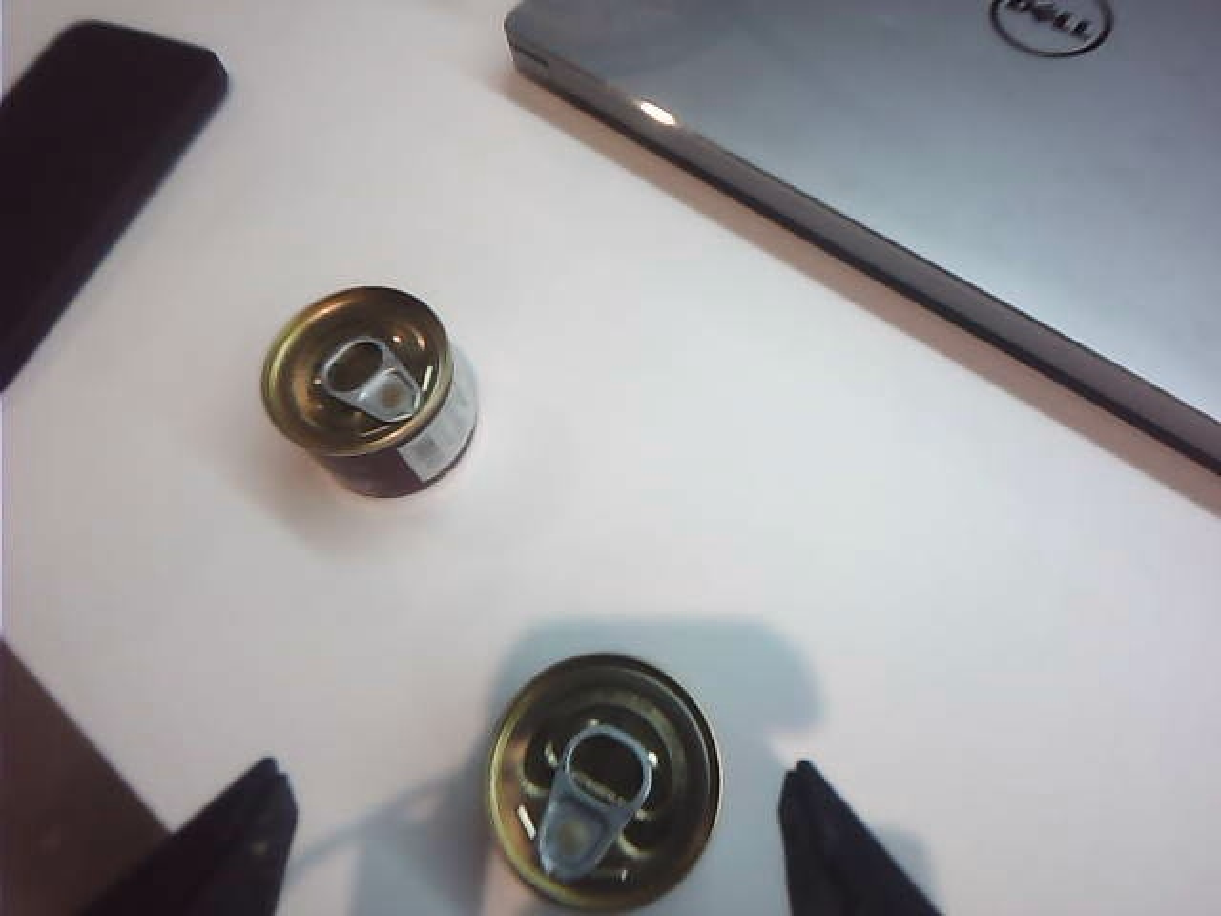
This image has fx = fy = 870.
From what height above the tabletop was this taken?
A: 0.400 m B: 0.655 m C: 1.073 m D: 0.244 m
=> D
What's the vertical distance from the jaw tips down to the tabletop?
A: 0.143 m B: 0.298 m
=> A
